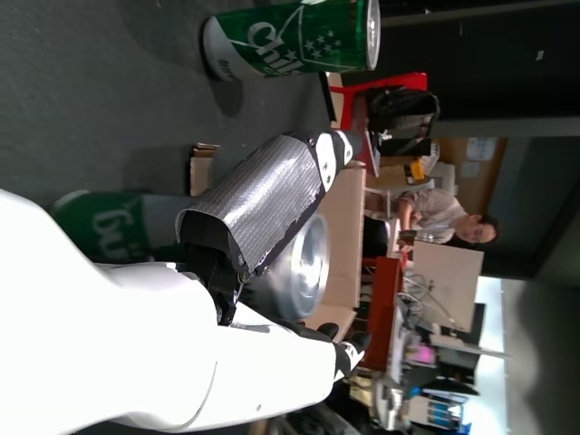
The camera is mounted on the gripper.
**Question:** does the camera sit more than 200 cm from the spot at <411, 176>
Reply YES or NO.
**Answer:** YES

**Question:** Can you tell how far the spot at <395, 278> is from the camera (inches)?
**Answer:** Its depth is about 51.0 in.

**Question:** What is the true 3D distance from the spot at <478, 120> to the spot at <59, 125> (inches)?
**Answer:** They're about 140.2 in apart.

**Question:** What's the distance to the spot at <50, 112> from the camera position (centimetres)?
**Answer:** Estimated at 15.9 cm.

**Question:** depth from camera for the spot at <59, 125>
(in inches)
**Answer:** It's 6.4 in away.

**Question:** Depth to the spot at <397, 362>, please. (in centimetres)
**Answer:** About 132.6 cm from the camera.

